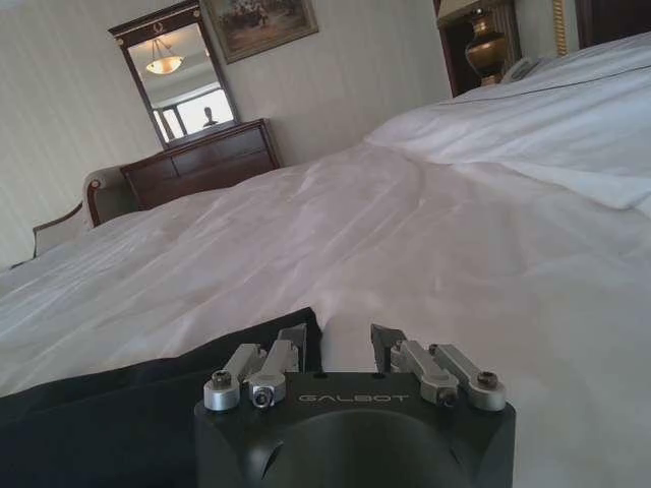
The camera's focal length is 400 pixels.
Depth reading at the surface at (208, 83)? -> approx. 328.4 centimetres
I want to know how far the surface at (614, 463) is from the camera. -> approx. 15.7 centimetres
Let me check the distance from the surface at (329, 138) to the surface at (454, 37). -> approx. 127.1 centimetres
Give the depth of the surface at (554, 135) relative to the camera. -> approx. 44.3 centimetres
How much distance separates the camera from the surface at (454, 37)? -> approx. 314.0 centimetres
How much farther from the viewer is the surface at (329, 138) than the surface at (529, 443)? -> approx. 330.7 centimetres
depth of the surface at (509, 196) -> approx. 44.8 centimetres
